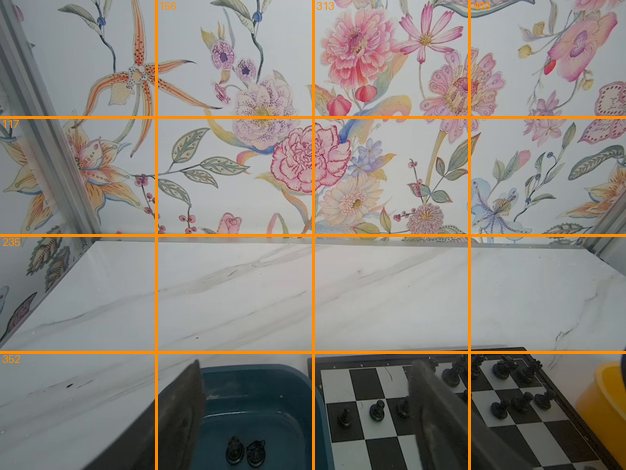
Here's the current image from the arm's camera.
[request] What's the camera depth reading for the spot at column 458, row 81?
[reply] 18.9 inches
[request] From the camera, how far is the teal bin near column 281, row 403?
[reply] 11.8 inches
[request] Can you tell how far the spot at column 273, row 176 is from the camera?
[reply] 20.9 inches
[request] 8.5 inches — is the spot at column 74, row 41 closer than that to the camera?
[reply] no
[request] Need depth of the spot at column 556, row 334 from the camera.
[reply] 17.5 inches
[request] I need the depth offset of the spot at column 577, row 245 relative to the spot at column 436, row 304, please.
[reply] 9.8 inches
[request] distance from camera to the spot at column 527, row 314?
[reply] 18.6 inches
